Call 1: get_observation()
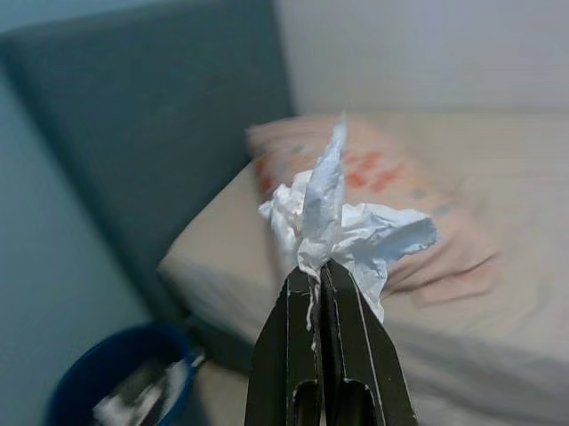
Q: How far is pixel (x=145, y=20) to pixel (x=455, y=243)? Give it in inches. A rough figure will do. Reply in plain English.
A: They're about 31 inches apart.
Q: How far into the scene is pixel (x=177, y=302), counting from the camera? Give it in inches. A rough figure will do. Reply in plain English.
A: Maybe 38 inches.
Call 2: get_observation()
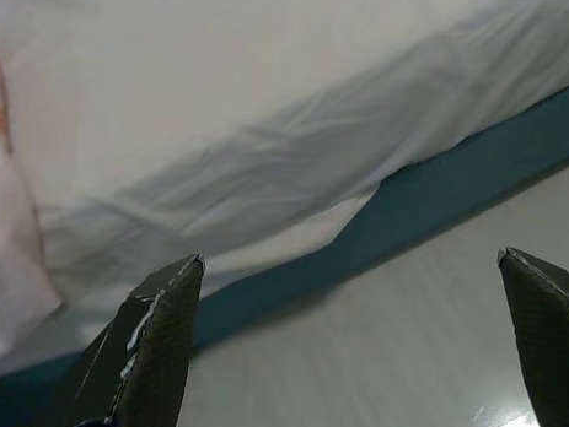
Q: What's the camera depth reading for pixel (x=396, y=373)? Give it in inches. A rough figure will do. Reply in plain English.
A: Depth: 33 inches.
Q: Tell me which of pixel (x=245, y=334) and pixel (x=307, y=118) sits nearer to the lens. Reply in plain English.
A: Pixel (x=307, y=118) is closer.
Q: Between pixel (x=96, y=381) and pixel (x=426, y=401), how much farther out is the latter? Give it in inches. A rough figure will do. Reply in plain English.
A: 28 inches.
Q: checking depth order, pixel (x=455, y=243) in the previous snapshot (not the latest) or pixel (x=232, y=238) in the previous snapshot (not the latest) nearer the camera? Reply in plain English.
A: Pixel (x=455, y=243) in the previous snapshot (not the latest), by the look of it.
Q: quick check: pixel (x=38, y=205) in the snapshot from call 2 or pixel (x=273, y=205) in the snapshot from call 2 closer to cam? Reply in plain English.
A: Pixel (x=38, y=205) in the snapshot from call 2, it seems.
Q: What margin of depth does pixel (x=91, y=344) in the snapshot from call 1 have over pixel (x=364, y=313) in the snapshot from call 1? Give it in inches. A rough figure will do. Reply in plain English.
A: I'd say 31 inches.
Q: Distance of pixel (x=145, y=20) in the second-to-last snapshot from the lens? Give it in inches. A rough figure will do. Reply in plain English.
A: Roughly 31 inches from the viewpoint.
